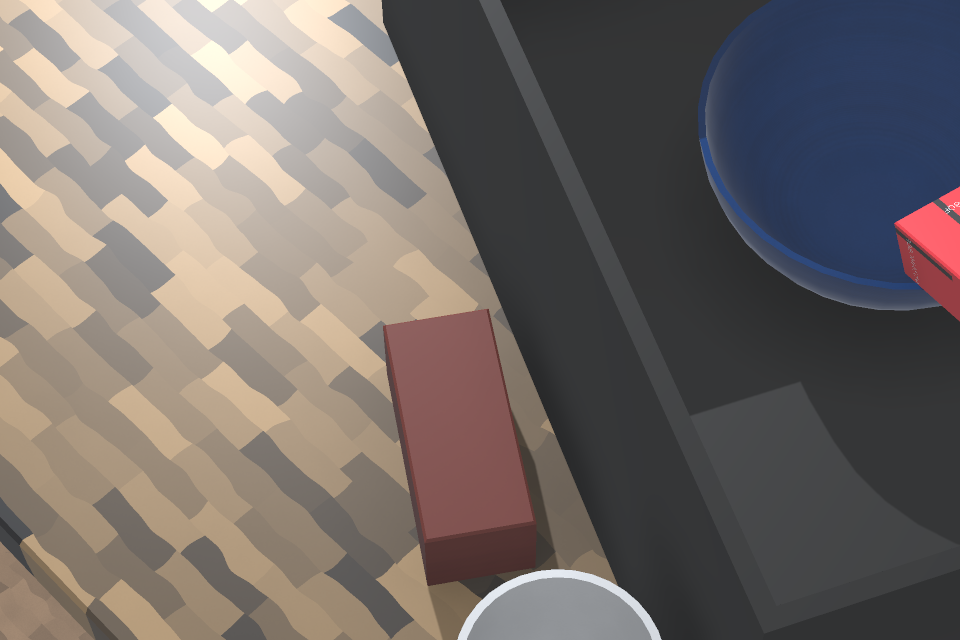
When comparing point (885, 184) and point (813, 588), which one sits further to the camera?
point (885, 184)

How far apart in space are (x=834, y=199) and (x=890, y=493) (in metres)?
0.140

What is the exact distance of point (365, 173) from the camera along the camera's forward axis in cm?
97.8

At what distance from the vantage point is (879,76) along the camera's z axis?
97.4 centimetres

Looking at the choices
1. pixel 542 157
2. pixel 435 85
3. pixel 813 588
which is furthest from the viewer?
pixel 435 85

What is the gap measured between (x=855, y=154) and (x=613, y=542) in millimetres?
224

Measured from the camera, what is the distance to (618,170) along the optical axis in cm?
97.3

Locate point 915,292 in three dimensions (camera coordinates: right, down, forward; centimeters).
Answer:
(16.8, -1.1, 86.8)

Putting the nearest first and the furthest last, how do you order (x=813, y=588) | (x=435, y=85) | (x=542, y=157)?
(x=542, y=157) < (x=813, y=588) < (x=435, y=85)

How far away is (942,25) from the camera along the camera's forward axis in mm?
958

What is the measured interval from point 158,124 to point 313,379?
15.0 cm

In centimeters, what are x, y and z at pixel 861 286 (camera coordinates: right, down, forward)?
(14.8, -1.3, 86.9)

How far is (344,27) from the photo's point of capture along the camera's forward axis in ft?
3.351

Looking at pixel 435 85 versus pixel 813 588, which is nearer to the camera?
pixel 813 588

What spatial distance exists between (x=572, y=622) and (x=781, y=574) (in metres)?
0.117

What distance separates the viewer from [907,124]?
976 mm

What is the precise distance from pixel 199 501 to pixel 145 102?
0.666 feet

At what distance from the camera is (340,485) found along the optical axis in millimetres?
897

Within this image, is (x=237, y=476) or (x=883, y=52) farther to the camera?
(x=883, y=52)

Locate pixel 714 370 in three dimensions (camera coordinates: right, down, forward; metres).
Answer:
(0.096, 0.021, 0.920)

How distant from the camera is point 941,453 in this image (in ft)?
2.947

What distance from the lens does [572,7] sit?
40.24 inches

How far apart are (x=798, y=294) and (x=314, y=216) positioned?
209mm
